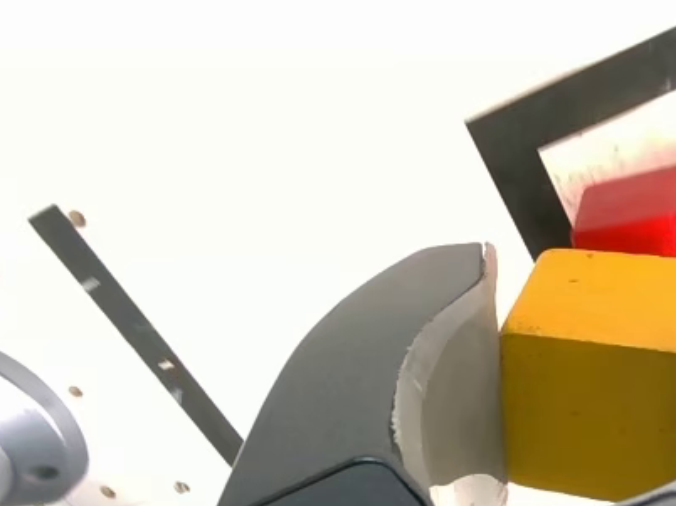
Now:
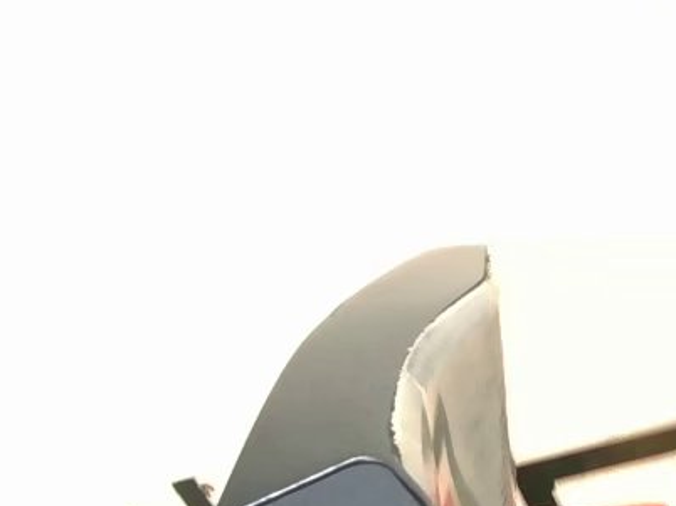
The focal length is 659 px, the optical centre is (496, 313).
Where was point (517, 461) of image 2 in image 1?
[485, 109]
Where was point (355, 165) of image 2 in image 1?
out of view
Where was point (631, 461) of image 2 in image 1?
[658, 84]
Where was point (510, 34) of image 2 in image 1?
out of view
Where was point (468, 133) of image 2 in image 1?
out of view
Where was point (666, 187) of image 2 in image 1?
out of view
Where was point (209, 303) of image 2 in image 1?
out of view
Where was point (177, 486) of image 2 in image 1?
[39, 222]
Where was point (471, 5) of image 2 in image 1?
out of view
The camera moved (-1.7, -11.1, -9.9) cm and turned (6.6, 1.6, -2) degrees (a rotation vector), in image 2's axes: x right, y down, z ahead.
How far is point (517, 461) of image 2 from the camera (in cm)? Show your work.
Match in image 1: (485, 109)
Lens distortion: small
Without the rotation = (485, 109) rotated by (-6.6, -1.6, 2) degrees = (473, 189)
Disparity in y = 189 - 461 = -272 px
Pixels from centre = 189 - 313 = -124 px
Depth = (focal length · move down - pixels from centre · move ahead) / disparity = (659 · (-11.1) - (-124) · (-9.9)) / (-272) = (-7314.9 - 1227.6) / (-272) = -8542.5 / (-272) = 31.4 cm
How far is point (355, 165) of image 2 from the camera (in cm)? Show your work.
Match in image 1: out of view, so can't triangulate
Depth ≈ 27.1 cm
